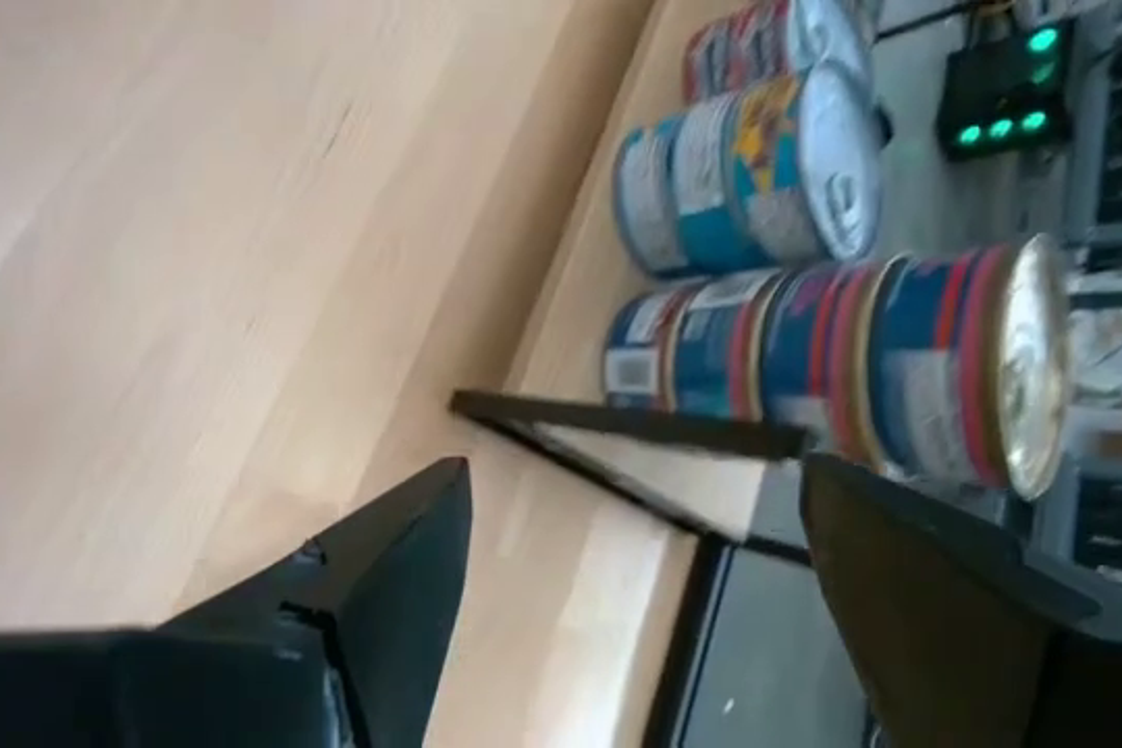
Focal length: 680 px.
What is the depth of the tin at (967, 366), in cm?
22.4
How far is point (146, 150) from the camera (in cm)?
23.0
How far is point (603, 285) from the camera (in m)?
0.32
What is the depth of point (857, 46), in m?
0.36
